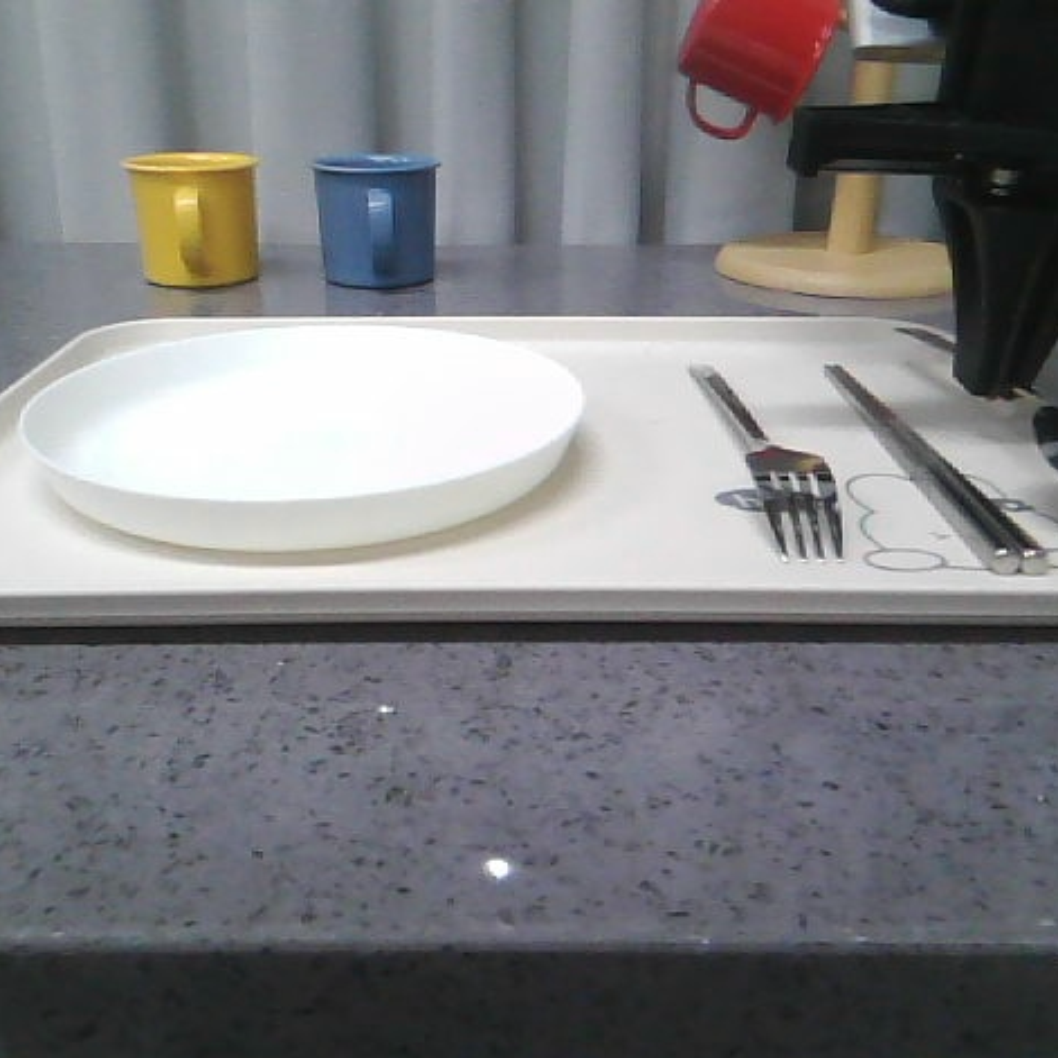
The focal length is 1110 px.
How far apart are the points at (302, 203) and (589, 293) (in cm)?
20.9
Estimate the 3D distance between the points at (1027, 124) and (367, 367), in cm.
25.1
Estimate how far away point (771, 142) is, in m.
0.75
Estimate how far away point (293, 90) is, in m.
0.73
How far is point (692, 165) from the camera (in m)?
0.77
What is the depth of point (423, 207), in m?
0.63
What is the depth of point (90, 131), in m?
0.74
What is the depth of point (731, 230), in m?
0.77
